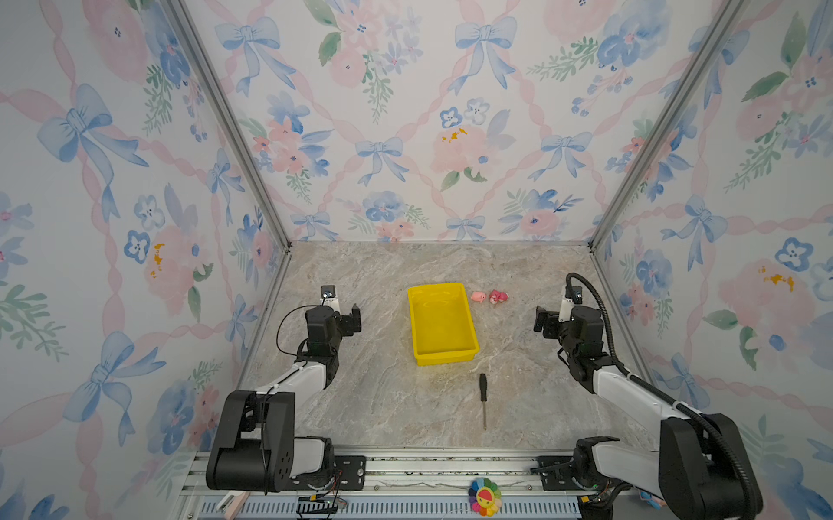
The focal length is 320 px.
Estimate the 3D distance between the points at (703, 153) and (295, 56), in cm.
102.6
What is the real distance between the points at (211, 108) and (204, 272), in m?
0.425
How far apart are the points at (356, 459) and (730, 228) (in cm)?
100.3
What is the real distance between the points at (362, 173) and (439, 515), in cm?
94.2
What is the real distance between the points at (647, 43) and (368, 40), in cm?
65.8
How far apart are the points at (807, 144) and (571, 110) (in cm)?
46.9
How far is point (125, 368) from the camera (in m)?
0.576
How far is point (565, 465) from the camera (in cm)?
75.9
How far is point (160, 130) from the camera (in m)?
0.661
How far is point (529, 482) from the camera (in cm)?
74.8
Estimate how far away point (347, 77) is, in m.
0.827
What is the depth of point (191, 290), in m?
0.753
